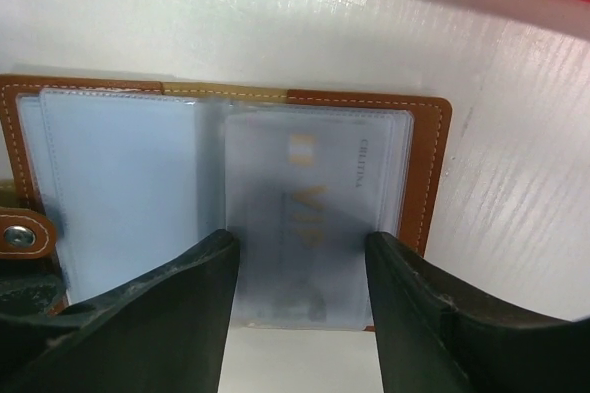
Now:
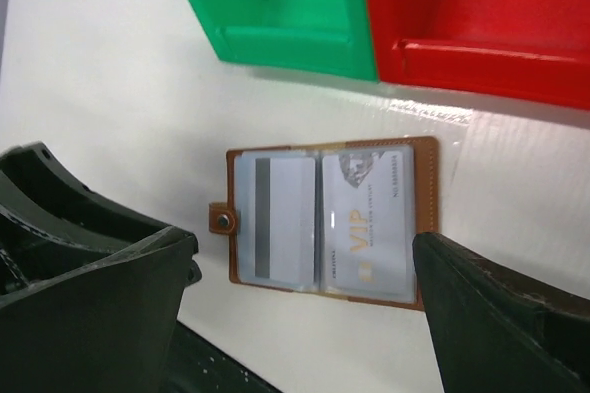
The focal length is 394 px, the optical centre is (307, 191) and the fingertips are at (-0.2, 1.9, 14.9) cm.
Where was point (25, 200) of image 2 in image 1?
out of view
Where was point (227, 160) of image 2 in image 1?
out of view
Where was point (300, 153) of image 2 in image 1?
[187, 101]
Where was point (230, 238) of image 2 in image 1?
[43, 264]
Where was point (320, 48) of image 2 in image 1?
out of view
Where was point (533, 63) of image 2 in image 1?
out of view
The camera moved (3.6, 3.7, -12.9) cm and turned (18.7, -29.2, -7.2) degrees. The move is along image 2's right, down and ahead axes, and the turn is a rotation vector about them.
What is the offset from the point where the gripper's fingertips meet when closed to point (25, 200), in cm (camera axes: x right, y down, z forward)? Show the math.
Same point in image 1: out of view, so can't triangulate
Depth by eye ≈ 19.4 cm
Right of the camera ≈ -14.1 cm
Down from the camera ≈ 0.5 cm
From the fingertips = (right, down, depth) - fingertips = (-14.1, 0.5, 19.4) - (-0.2, 1.9, 14.9) = (-13.9, -1.4, 4.5) cm
Would closing now pinch that exact spot? no
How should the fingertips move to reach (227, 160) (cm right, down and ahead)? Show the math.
Same point in image 1: out of view, so can't triangulate
Depth by eye ≈ 30.2 cm
Right of the camera = (x - centre x) · depth / focal length = (227 - 307) · 30.2 / 394 = -6.1 cm
Down from the camera = (y - centre y) · depth / focal length = (160 - 191) · 30.2 / 394 = -2.4 cm
From the fingertips = (right, down, depth) - fingertips = (-6.1, -2.4, 30.2) - (-0.2, 1.9, 14.9) = (-5.9, -4.3, 15.3) cm
Would closing now pinch that exact spot? no
